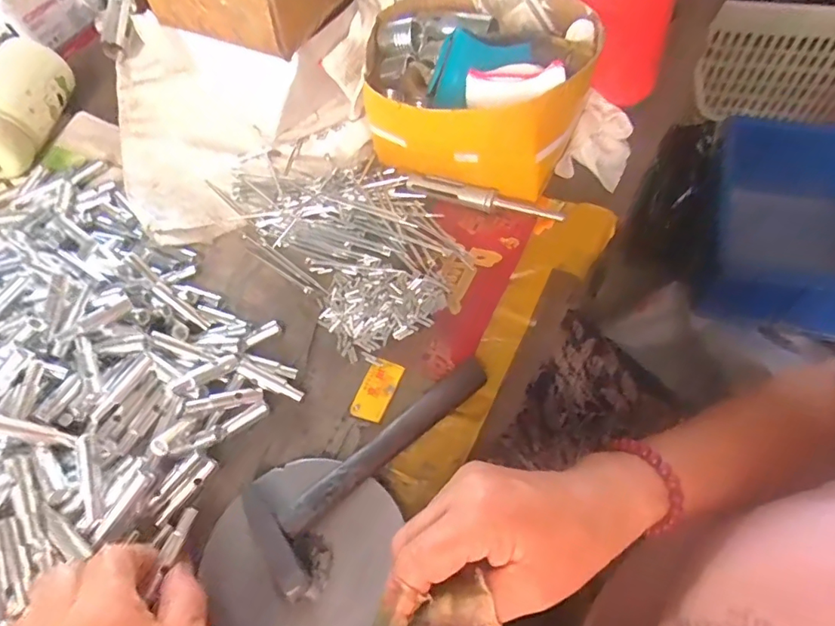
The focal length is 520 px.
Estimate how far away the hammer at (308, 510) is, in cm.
33.2
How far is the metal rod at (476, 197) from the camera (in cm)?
43.1
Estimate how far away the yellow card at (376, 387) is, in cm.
36.9
